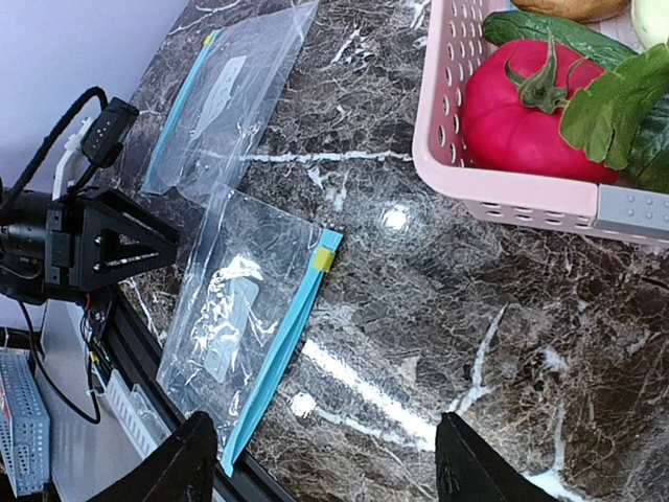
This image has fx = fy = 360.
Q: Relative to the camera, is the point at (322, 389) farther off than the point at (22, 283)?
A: no
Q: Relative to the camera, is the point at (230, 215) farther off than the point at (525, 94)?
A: yes
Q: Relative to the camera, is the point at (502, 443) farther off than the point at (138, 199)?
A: no
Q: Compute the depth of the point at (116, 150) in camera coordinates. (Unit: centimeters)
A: 24.0 cm
